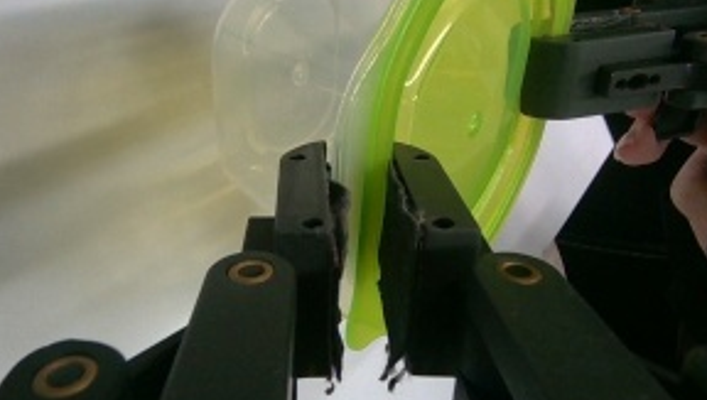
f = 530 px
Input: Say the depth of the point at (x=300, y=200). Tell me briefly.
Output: Roughly 0.086 m.
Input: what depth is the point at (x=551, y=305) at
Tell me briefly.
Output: Roughly 0.068 m.
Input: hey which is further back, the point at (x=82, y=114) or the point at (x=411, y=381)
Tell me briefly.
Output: I think the point at (x=411, y=381).
